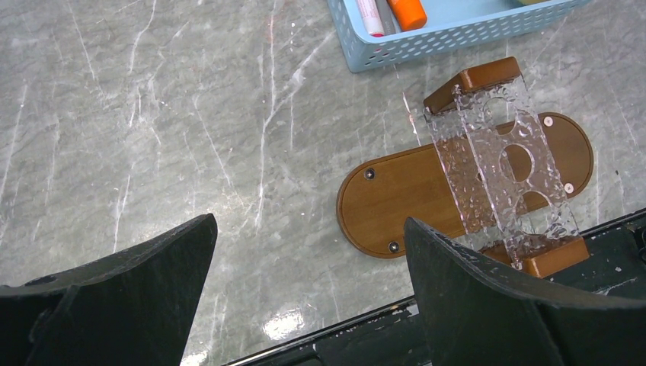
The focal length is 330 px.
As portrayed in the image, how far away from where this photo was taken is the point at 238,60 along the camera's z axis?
0.351m

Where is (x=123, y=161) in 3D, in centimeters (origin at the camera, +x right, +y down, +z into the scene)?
(-19.6, -2.3, 32.2)

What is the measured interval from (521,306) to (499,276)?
2.1 centimetres

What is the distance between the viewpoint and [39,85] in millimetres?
317

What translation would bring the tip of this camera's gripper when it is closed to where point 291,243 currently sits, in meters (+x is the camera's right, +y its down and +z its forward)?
(-0.026, 0.043, 0.189)

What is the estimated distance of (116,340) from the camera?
78 mm

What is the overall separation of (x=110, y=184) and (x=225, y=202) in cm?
11.1

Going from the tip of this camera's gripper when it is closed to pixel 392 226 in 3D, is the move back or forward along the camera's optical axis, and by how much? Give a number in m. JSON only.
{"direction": "forward", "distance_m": 0.181}

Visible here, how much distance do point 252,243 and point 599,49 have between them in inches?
19.95

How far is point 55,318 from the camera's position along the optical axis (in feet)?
0.199

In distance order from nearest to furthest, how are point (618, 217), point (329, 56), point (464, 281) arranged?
point (464, 281) < point (329, 56) < point (618, 217)

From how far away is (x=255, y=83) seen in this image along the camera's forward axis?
35.1 centimetres

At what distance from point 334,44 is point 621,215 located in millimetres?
410

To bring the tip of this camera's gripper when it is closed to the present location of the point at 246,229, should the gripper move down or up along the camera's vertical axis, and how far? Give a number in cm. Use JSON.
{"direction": "down", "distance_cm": 2.8}

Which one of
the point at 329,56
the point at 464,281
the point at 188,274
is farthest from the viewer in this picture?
the point at 329,56

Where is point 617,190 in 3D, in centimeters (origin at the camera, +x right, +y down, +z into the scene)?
(37.1, 0.7, 40.8)

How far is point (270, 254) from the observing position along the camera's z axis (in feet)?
1.096

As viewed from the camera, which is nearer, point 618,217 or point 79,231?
point 79,231

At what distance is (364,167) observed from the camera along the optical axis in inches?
13.01

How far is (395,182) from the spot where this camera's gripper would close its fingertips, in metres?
0.203

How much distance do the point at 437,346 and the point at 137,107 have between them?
1.123 feet

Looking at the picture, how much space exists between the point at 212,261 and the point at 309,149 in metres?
0.150

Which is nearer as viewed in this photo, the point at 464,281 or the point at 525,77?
the point at 464,281

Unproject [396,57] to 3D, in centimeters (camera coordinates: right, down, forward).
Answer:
(8.0, -13.7, 35.4)

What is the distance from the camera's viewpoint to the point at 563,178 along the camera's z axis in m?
0.367

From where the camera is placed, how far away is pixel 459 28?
1.045 ft

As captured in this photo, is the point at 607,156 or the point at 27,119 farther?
the point at 607,156
